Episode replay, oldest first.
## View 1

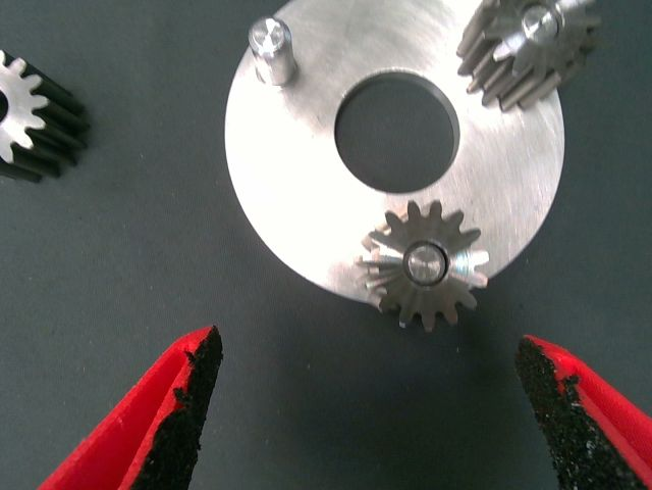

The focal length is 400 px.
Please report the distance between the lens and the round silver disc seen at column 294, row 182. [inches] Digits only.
6.0

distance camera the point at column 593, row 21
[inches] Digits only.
5.2

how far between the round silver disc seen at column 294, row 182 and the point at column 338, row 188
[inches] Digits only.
0.7

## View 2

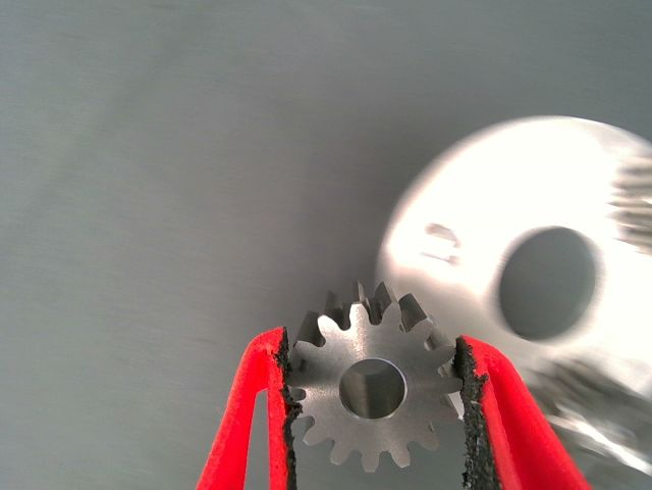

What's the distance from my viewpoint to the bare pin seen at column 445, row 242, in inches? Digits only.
6.3

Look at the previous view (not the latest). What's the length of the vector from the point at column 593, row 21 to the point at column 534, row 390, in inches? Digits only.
4.9

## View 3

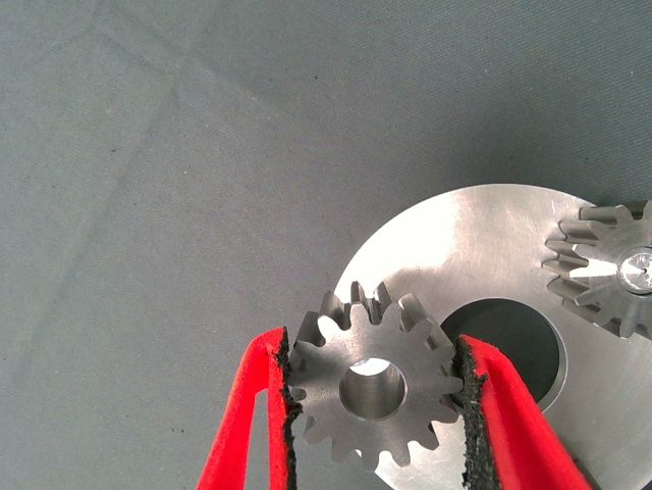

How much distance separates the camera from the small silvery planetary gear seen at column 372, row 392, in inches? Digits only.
3.7

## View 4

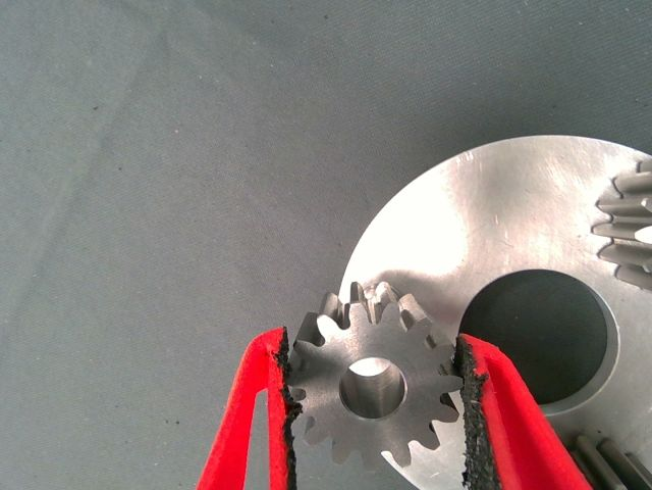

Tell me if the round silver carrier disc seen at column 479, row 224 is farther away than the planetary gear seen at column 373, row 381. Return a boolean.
True

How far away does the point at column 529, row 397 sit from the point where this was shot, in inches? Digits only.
2.9

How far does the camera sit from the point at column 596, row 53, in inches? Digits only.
5.0

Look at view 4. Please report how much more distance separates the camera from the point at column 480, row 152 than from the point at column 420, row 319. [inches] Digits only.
1.5

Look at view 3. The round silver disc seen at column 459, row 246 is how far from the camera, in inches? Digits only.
5.9

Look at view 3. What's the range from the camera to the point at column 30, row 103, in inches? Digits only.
7.3

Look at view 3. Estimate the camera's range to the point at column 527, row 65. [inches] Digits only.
5.8

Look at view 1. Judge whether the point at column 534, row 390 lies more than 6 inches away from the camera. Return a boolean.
False

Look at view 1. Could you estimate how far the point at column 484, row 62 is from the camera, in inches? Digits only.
5.6

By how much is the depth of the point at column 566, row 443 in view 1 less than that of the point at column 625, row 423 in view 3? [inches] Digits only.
2.7

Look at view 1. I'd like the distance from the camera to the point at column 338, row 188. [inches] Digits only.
6.1

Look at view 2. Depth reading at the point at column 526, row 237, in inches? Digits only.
6.5

